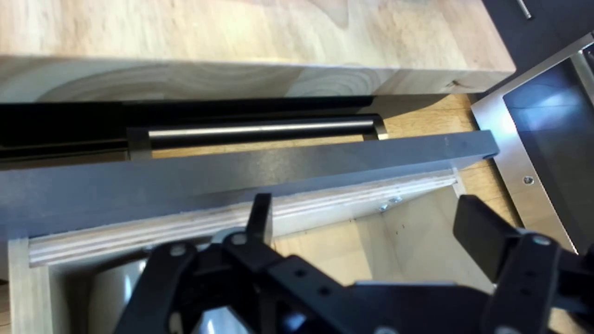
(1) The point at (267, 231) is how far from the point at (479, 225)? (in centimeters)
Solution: Around 8.6cm, point to point.
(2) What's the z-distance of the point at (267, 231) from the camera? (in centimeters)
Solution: About 13.3cm.
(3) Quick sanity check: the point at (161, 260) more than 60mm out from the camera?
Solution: yes
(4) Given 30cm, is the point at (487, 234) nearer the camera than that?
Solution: yes
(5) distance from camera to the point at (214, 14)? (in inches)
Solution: The camera is 6.5in from the point at (214, 14).
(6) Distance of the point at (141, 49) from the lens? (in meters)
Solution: Depth: 0.144m.
